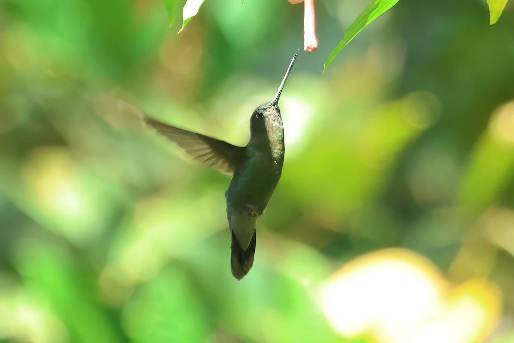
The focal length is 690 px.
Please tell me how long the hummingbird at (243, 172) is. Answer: 112 millimeters
